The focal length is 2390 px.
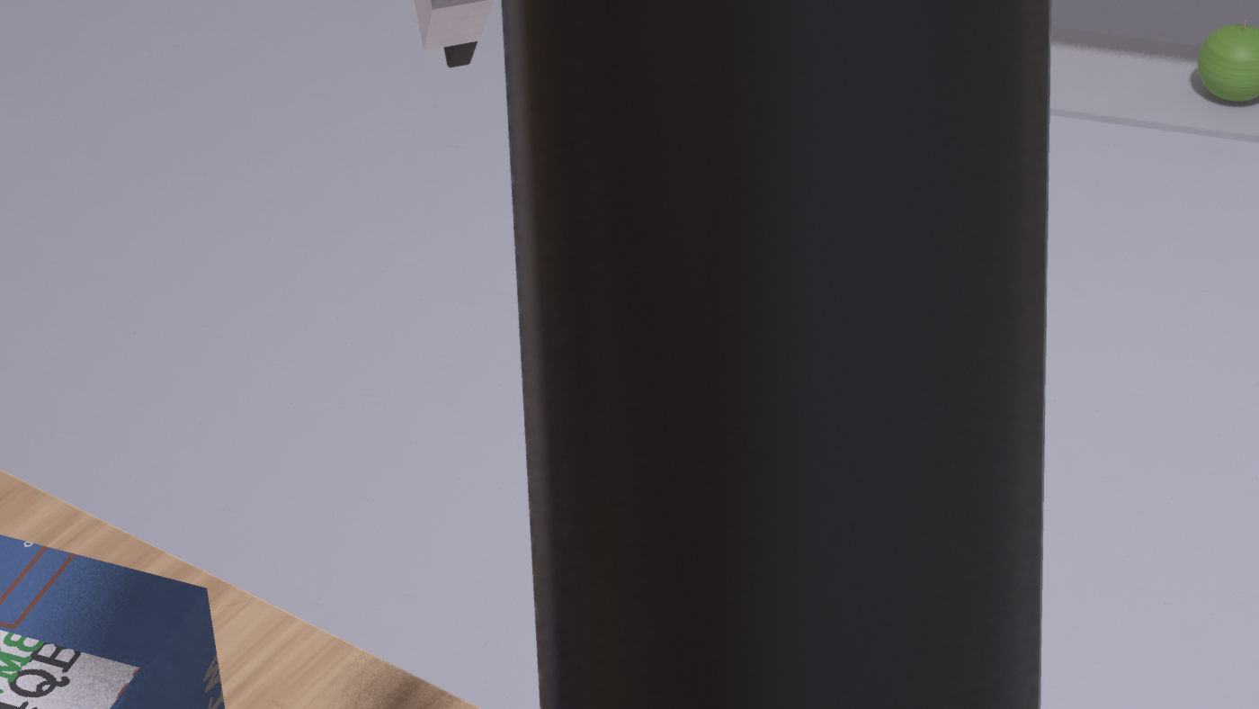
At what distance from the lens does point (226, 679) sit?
69.8 centimetres

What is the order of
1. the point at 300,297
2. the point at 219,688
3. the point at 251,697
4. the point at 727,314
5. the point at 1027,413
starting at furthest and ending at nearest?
1. the point at 300,297
2. the point at 251,697
3. the point at 219,688
4. the point at 1027,413
5. the point at 727,314

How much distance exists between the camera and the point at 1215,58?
226.5cm

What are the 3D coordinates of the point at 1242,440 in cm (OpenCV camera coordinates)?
(48.7, 6.8, 190.0)

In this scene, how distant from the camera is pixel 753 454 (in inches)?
11.55

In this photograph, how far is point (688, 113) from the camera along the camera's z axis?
28.3cm

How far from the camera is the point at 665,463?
298 millimetres

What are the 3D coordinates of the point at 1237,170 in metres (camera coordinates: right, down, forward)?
(0.563, -0.170, 2.216)

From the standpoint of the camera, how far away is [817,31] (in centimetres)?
27.8

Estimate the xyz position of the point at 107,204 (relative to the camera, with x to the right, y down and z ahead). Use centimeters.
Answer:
(-47.6, -13.6, 218.0)

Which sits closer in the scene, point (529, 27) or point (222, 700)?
point (529, 27)

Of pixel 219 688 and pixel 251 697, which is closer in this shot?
pixel 219 688

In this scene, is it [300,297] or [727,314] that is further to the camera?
[300,297]

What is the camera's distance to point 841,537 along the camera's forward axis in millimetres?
297

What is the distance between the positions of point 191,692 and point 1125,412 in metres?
1.520

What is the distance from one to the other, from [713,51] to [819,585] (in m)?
0.069

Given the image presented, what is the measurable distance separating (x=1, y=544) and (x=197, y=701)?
0.052 m

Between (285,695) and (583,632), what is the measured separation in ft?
1.288

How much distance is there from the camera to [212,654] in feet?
1.627

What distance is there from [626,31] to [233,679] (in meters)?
0.451

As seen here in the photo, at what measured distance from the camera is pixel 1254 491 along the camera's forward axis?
185.0cm

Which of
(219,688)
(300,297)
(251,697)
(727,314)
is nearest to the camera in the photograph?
(727,314)

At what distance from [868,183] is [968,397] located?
0.033 meters
